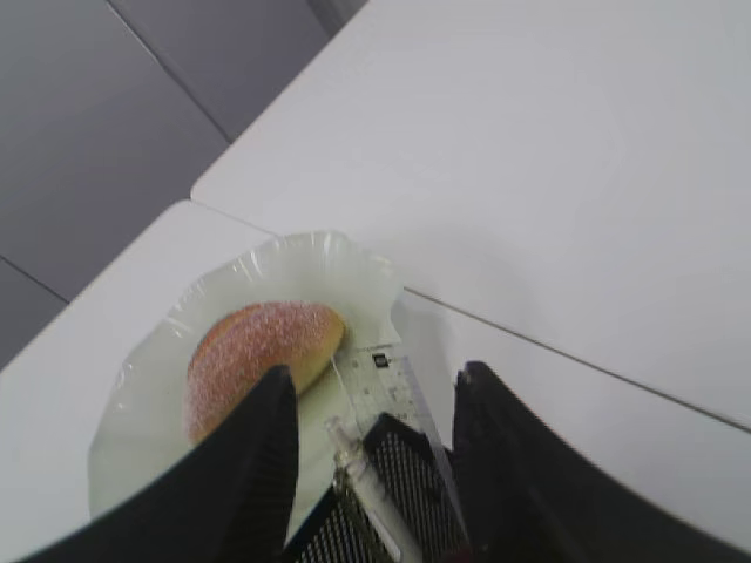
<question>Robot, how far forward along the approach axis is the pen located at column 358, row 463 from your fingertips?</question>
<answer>0.047 meters</answer>
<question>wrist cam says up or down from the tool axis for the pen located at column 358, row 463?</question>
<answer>down</answer>
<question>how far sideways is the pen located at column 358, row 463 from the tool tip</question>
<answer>0.004 meters to the left</answer>
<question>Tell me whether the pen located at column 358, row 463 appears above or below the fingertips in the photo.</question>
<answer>below</answer>
